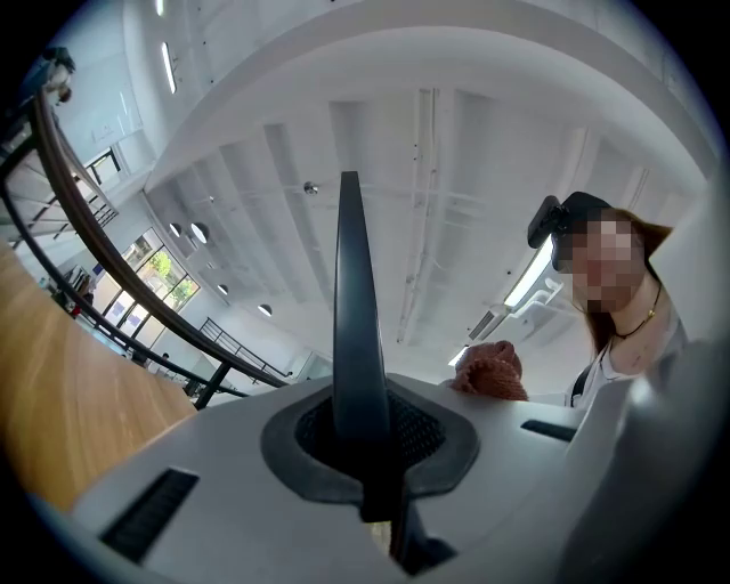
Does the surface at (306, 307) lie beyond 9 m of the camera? No.
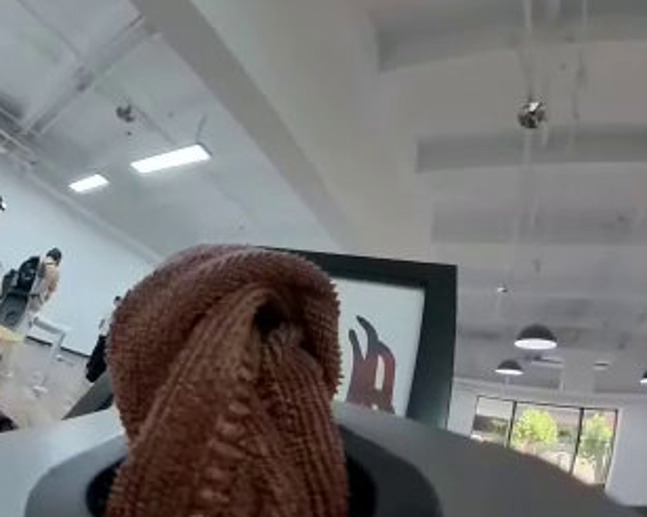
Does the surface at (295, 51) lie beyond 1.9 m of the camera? No.
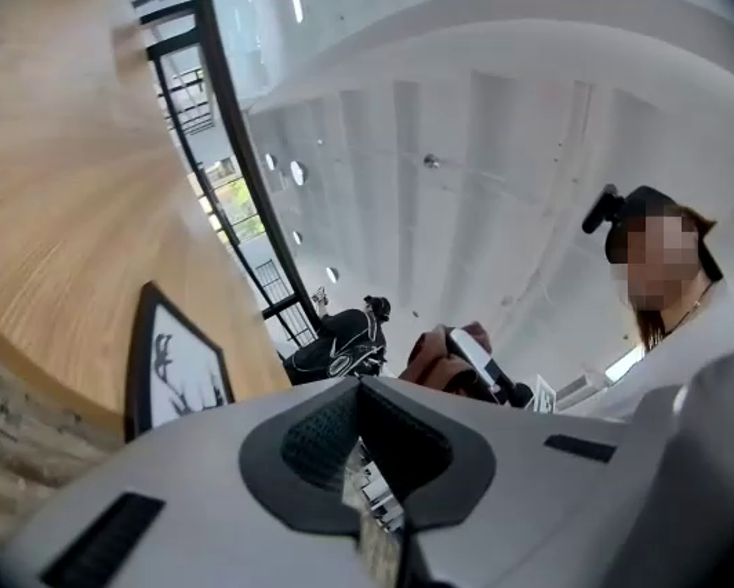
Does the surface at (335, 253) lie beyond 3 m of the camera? Yes.
